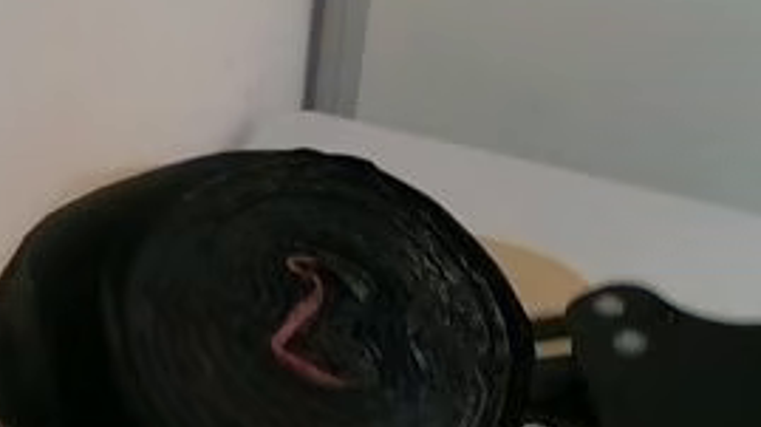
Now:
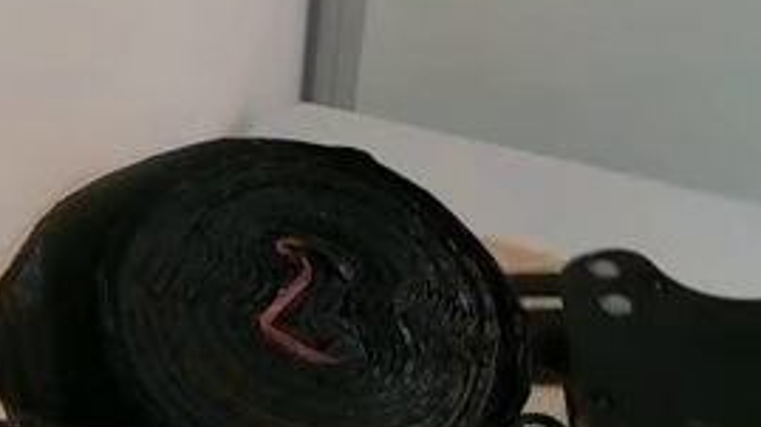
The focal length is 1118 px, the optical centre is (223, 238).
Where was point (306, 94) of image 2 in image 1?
[308, 102]
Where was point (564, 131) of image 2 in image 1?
[560, 142]
